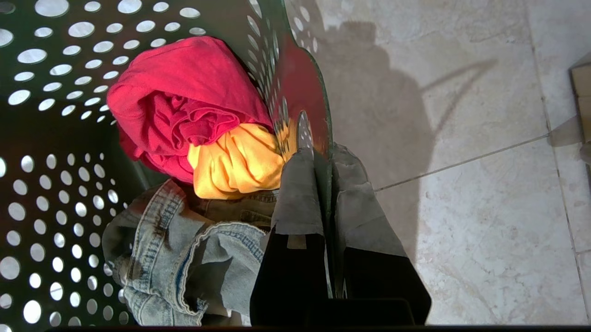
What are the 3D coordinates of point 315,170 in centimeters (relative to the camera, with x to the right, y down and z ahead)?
(0.8, 0.2, 11.2)

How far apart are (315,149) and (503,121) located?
46.2 cm

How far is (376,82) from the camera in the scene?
45.0 cm

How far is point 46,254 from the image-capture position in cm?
22.1

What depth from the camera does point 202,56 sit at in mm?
238

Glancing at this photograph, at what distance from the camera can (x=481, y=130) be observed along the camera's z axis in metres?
0.453

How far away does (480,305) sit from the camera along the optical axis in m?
0.496

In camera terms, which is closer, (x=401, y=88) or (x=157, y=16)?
(x=157, y=16)

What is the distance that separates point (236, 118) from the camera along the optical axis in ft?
0.868

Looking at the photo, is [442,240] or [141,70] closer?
[141,70]

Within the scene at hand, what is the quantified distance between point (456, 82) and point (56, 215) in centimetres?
51.3

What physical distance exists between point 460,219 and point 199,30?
46.2 centimetres

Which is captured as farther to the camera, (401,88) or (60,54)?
(401,88)

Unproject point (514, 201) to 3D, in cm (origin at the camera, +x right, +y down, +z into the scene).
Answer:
(35.1, 5.8, 46.6)

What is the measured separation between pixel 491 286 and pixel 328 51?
0.470 metres

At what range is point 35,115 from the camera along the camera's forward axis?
241 millimetres

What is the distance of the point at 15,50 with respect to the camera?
0.192 m
